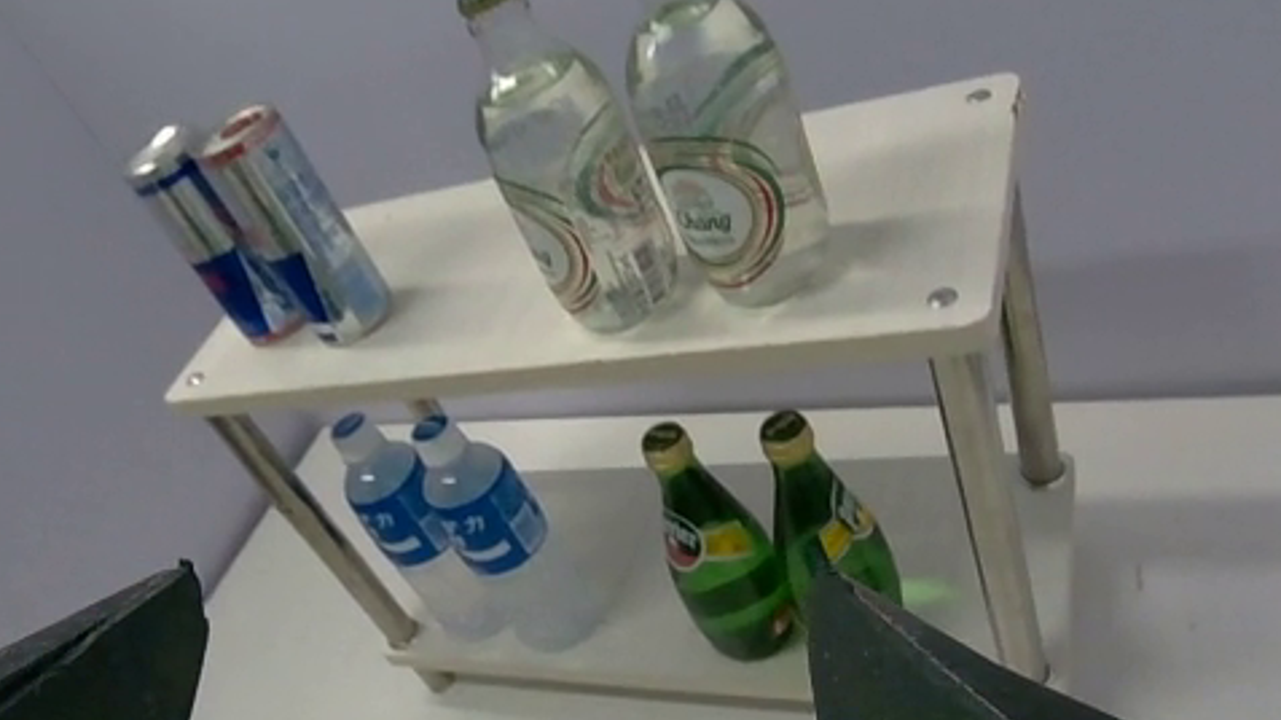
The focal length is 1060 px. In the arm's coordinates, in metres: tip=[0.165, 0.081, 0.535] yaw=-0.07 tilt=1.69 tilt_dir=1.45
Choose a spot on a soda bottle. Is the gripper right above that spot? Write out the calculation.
Soda bottle: at (710, 81)
Going straight down, the gripper lands: below the image
Offset right in the image ≈ 0.041 m
Offset up in the image ≈ 0.308 m
Image right, in the arm's axes = (cos(yaw), sin(yaw)) = (cos(-0.07), sin(-0.07)) = (0.998, -0.070)
Image up, in the arm's axes = (-sin(yaw), cos(yaw)) = (0.070, 0.998)
Move = offset right × image right + offset up × image up = 0.041 × (0.998, -0.070) + 0.308 × (0.070, 0.998) = (0.062, 0.305) m
Target = tip + move = (0.165, 0.081) + (0.062, 0.305) = (0.227, 0.386) m
Distance to move = √(0.062² + 0.305²) = 0.311 m
Lined up (within 0.02 m)? 0.311 ≥ 0.02, so no
